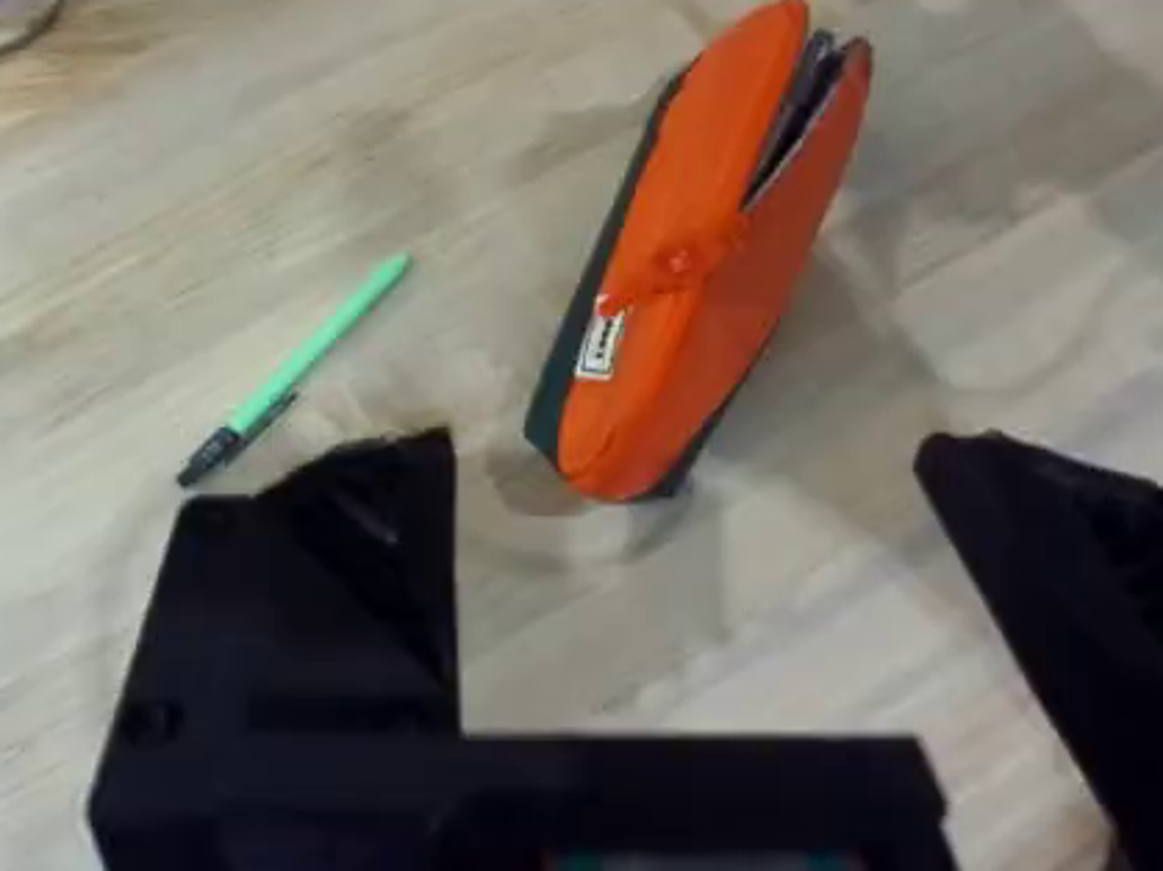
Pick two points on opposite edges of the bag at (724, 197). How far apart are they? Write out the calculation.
Real size: about 22.3 cm
Edges: (593, 498), (807, 7)
Size in the image = sqrt((807 - 593)^2 + (498 - 7)^2) = 536 px
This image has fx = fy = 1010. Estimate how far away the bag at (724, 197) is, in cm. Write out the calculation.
Depth = focal length * real size / size in the image = 1010 * 22.3 / 536 = 42.0 cm
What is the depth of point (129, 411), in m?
0.456
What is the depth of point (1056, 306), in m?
0.504
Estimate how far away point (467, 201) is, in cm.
48.6
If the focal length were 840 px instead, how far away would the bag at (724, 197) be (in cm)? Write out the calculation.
Depth = focal length * real size / size in the image = 840 * 22.3 / 536 = 34.9 cm
